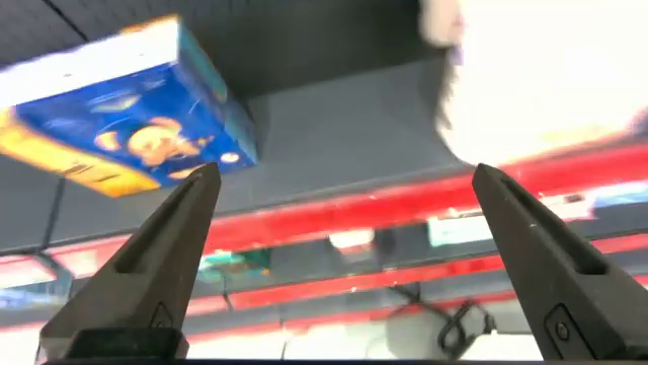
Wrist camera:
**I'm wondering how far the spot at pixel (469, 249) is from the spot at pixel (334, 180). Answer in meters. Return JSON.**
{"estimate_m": 0.446}

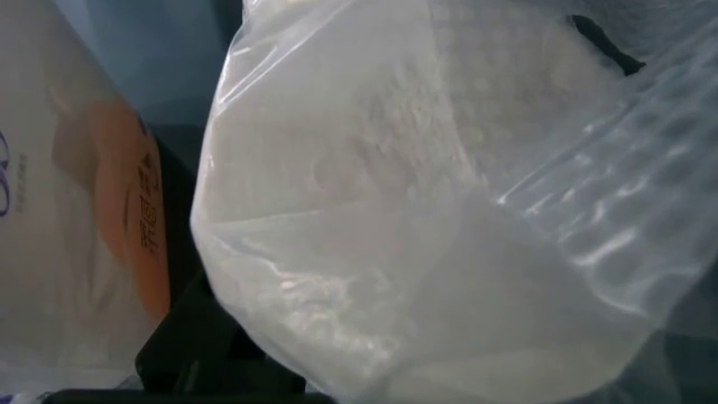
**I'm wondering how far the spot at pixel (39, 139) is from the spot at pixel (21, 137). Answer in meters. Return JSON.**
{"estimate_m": 0.006}

